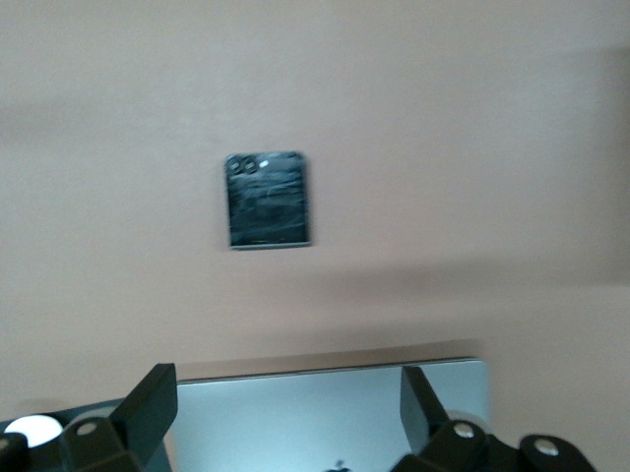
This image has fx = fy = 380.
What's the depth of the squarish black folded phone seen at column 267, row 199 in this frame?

349 mm

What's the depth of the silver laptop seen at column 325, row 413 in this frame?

364 mm

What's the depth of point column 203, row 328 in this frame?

363 mm

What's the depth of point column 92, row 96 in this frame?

338 mm

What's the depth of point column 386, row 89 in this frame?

341 mm

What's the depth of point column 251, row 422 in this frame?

364 mm

